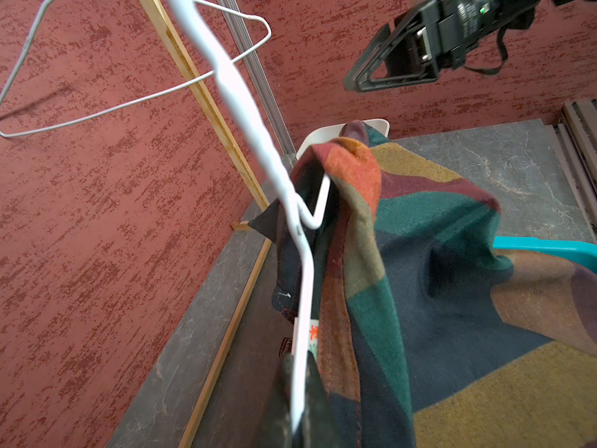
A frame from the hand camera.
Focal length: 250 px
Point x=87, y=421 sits 43 cm from the camera.
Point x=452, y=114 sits 67 cm from the camera.
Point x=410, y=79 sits 27 cm from the camera.
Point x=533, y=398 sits 16 cm from the camera.
